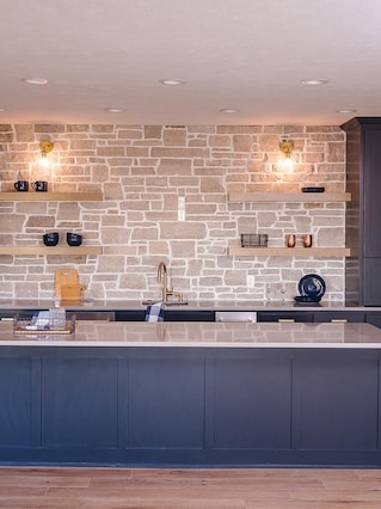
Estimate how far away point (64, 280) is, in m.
7.305
